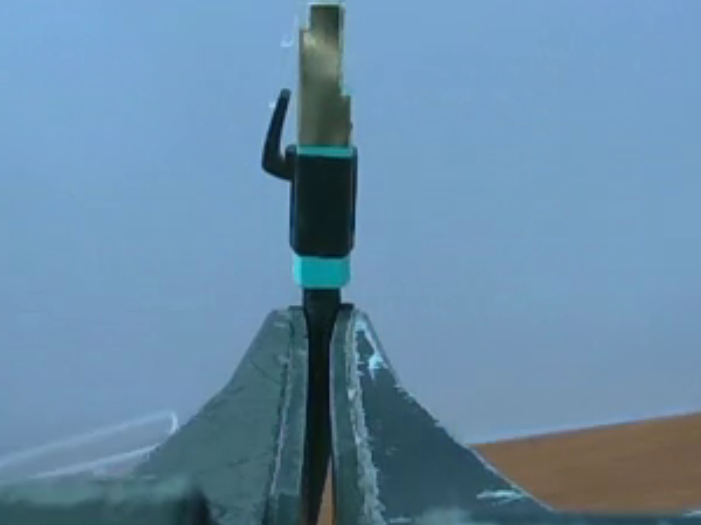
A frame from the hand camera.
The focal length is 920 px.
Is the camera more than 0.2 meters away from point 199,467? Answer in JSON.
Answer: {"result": false}
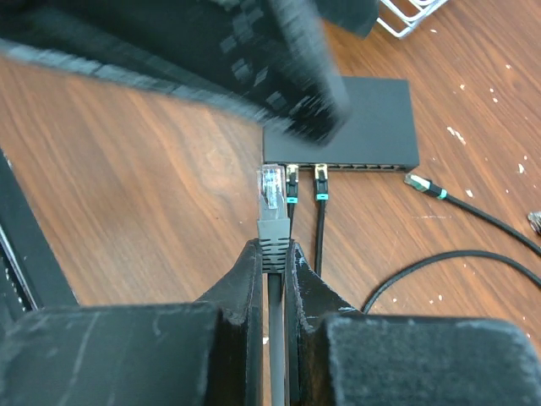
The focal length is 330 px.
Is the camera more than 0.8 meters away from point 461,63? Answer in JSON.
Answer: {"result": false}
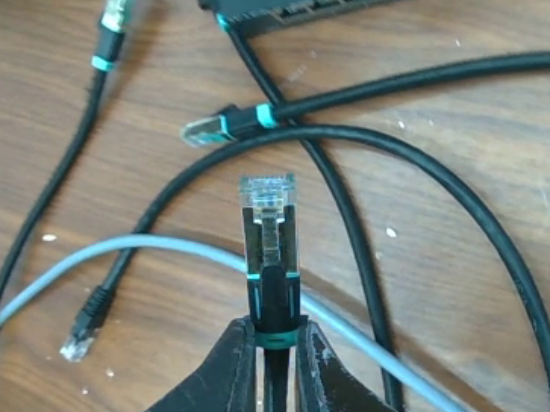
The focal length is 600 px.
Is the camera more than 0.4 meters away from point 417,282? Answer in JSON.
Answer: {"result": false}
